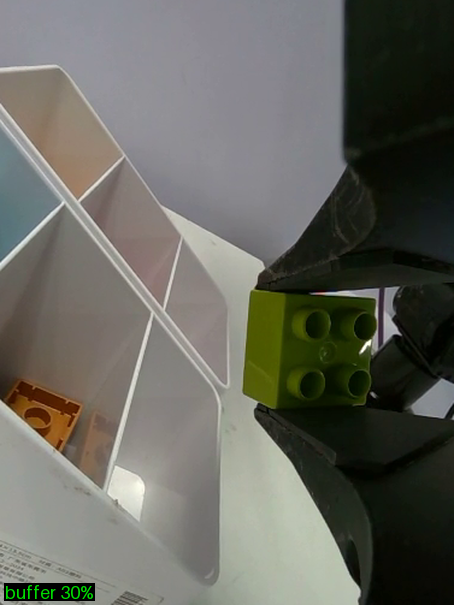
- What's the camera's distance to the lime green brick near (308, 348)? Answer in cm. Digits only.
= 12.7
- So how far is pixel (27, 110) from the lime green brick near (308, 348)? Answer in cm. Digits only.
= 17.7
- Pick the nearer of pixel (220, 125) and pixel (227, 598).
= pixel (227, 598)
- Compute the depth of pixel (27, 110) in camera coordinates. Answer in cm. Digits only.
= 21.8
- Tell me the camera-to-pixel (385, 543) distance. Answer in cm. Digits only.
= 4.7
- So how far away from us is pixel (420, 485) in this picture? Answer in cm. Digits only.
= 6.5
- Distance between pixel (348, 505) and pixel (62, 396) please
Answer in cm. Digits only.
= 17.1
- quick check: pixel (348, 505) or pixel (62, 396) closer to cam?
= pixel (348, 505)
